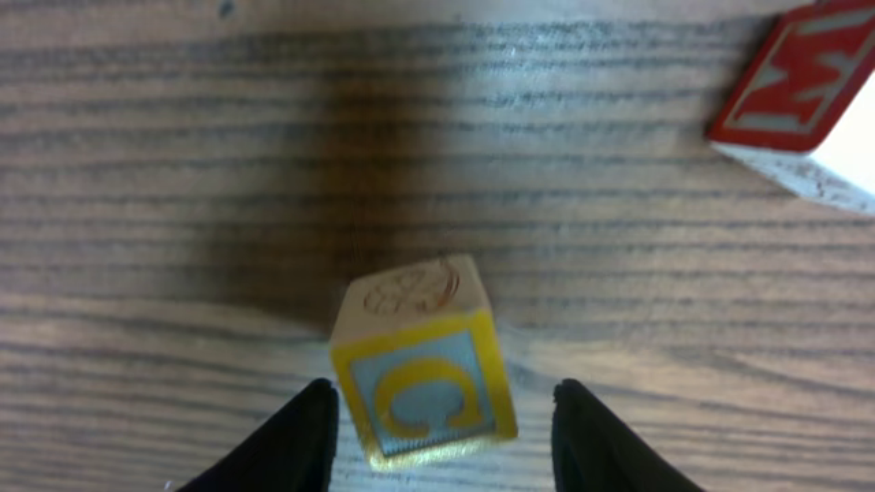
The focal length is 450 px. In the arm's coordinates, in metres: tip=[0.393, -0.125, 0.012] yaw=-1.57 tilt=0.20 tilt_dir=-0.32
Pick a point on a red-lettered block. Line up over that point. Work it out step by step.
Red-lettered block: pixel (795, 127)
Spot straight below the gripper: (434, 404)
Gap right in the picture ≈ 0.063 m
Gap up in the picture ≈ 0.058 m
Picture right, in the arm's axes = (cos(yaw), sin(yaw)) = (cos(-1.57), sin(-1.57)) = (0.001, -1.000)
Picture up, in the arm's axes = (-sin(yaw), cos(yaw)) = (1.000, 0.001)
Move = gap right · picture right + gap up · picture up = 0.063 · (0.001, -1.000) + 0.058 · (1.000, 0.001) = (0.058, -0.063) m
Target = tip + move = (0.393, -0.125) + (0.058, -0.063) = (0.451, -0.188) m
Length of the move = √(0.058² + (-0.063)²) = 0.086 m
Lined up to begin with (within 0.02 m)? 0.086 ≥ 0.02, so no
